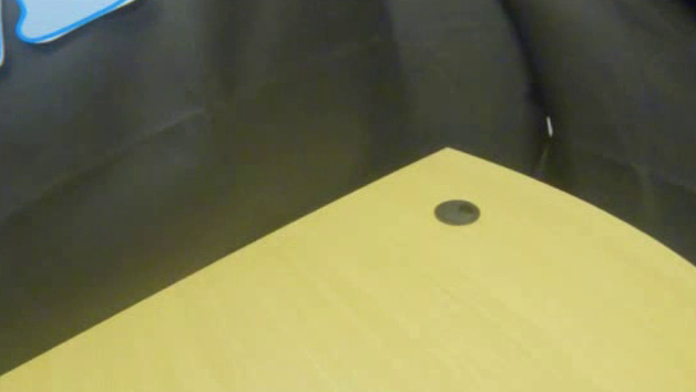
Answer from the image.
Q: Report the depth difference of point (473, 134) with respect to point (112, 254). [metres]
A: 0.247
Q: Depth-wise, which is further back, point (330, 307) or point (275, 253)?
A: point (275, 253)
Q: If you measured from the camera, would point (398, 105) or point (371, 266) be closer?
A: point (371, 266)
